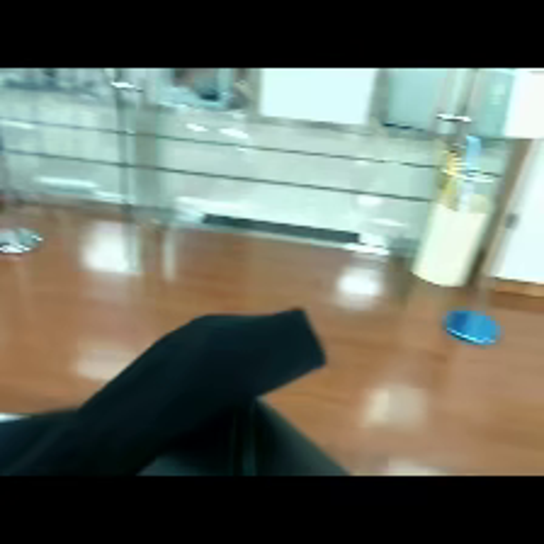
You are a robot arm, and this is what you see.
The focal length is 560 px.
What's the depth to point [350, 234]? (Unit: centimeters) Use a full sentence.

The camera is separated from point [350, 234] by 119 cm.

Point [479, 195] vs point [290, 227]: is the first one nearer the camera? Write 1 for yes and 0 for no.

1

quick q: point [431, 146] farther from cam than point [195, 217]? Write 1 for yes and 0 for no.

0

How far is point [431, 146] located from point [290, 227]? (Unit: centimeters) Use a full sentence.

Point [431, 146] and point [290, 227] sit about 32 cm from each other.

